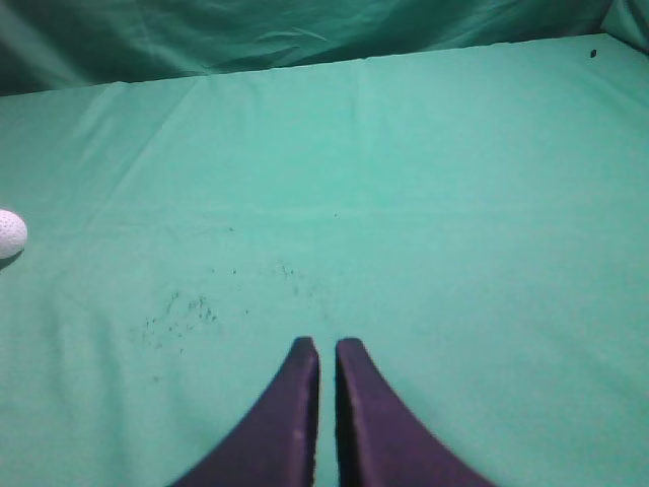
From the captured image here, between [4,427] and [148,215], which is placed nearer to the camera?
[4,427]

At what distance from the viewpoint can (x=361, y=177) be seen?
0.43 meters

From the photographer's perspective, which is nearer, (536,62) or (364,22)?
(536,62)

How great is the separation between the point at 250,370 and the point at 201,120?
14.47 inches

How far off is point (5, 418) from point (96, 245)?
15.6 cm

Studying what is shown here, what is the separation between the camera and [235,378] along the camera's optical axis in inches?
11.14

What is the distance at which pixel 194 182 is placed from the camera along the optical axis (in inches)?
18.37

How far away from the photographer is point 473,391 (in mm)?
254

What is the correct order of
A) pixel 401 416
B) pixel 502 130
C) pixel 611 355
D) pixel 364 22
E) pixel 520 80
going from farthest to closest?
1. pixel 364 22
2. pixel 520 80
3. pixel 502 130
4. pixel 611 355
5. pixel 401 416

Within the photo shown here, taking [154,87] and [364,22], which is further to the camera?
[154,87]

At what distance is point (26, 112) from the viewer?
0.69 metres

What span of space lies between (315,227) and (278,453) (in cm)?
31.2

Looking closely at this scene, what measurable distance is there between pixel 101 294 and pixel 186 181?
14.6cm

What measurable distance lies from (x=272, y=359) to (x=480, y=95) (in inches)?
14.04

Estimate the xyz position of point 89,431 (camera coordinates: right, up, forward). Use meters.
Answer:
(-0.128, -0.111, 0.271)

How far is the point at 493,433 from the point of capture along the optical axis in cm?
23.5

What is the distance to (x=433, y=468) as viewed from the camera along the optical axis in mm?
67

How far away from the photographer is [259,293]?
13.17 inches

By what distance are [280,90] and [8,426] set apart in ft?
1.46

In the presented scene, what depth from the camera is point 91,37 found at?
27.75 inches

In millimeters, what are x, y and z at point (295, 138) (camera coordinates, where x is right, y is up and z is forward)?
(-31, 88, 503)

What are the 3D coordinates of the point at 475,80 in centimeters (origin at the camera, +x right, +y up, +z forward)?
(16.0, 15.6, 53.8)

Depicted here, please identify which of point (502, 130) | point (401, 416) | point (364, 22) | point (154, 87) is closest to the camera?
point (401, 416)
